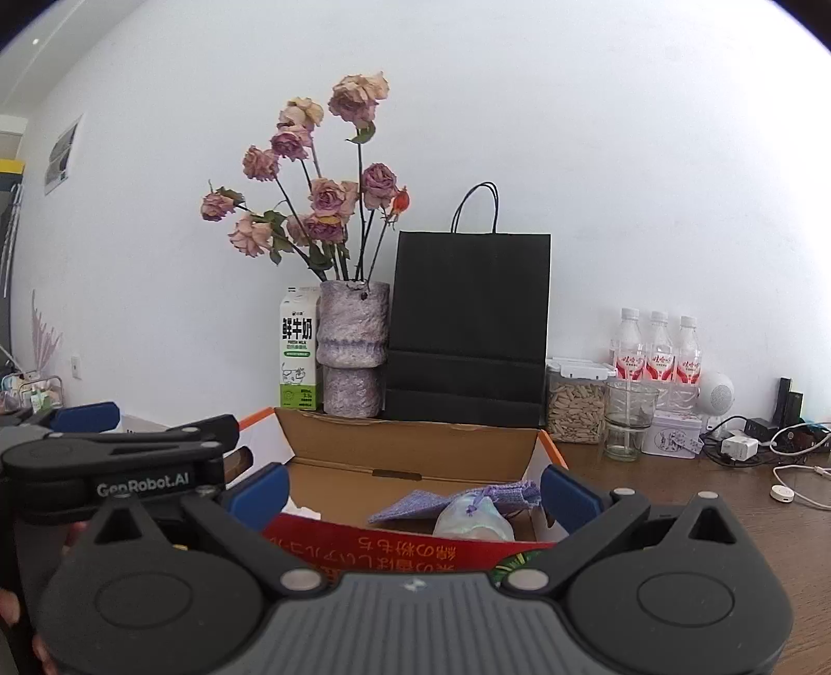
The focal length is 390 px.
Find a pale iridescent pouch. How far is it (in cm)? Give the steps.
Location: (472, 518)
Edges: (439, 515), (506, 519)
Size in pixels = sqrt((506 - 439)**2 + (519 - 515)**2) = 67 px
Actual size ~ 4.9 cm
Distance = focal length * actual size / size in pixels = 390 * 4.9 / 67 = 28.5 cm
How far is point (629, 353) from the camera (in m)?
0.60
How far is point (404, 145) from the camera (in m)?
0.69
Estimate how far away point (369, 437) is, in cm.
45.9
